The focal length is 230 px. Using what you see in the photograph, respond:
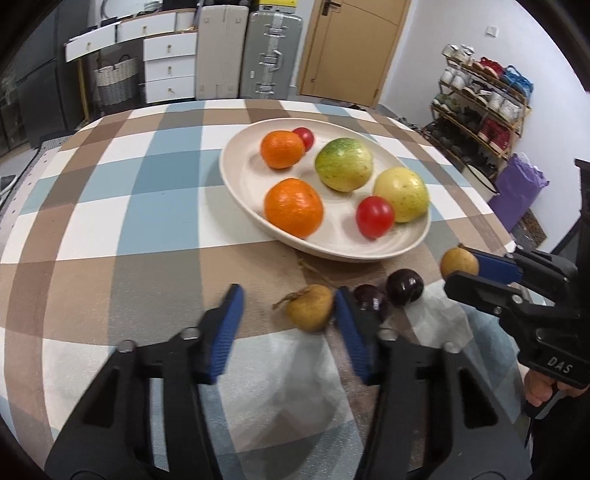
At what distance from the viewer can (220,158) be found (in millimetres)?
177

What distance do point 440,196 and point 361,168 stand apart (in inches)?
6.93

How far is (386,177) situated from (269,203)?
110 mm

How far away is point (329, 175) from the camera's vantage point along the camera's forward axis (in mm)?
199

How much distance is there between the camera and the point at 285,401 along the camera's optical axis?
9.9 cm

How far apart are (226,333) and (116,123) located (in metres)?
0.391

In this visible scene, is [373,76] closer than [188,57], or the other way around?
[188,57]

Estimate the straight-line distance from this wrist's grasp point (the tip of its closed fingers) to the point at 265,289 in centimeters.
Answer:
2.0

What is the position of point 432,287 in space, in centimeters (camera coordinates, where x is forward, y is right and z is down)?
(16.7, 12.7, 4.9)

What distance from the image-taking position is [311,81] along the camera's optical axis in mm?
2286

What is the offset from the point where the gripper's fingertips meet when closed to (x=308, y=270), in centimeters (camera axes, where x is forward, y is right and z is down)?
(2.9, 1.4, -0.7)

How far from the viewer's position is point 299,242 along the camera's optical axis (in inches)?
5.43

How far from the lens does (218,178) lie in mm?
208

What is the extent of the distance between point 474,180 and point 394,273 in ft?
4.144

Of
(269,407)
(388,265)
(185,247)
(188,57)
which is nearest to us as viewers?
(269,407)

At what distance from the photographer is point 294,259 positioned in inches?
6.47

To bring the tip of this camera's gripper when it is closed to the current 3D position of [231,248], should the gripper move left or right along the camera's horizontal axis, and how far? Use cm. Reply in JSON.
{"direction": "left", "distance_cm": 4.1}

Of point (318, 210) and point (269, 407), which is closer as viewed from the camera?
point (269, 407)

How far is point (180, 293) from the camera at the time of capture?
13.0 cm

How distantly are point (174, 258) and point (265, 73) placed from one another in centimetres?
179.2

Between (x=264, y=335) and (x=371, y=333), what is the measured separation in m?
0.070

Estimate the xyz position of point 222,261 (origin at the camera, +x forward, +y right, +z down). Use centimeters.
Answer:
(15.2, -4.6, 2.0)

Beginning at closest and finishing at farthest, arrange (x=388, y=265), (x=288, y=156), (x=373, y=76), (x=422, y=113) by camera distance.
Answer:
1. (x=388, y=265)
2. (x=288, y=156)
3. (x=422, y=113)
4. (x=373, y=76)

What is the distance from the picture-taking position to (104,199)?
0.165 meters

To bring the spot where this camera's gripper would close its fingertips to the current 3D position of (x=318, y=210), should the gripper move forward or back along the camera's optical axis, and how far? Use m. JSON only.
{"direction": "forward", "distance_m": 0.026}

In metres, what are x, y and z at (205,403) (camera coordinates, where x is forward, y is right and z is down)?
(0.090, -0.045, 0.092)

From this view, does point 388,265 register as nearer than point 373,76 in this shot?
Yes
